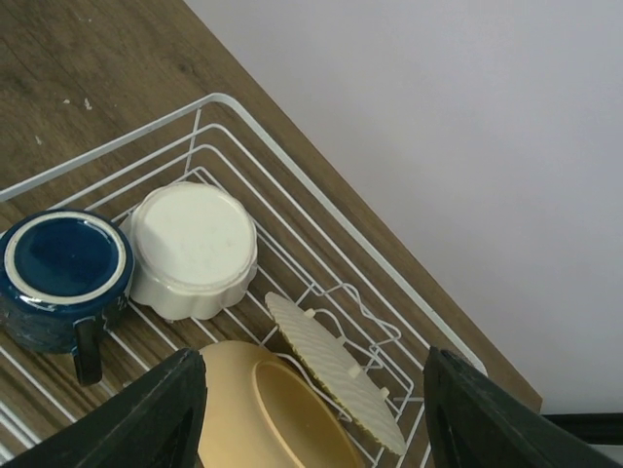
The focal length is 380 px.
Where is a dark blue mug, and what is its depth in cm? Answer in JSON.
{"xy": [68, 258], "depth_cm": 25.6}
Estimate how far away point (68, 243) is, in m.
0.261
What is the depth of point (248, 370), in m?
0.272
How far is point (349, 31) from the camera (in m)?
0.454
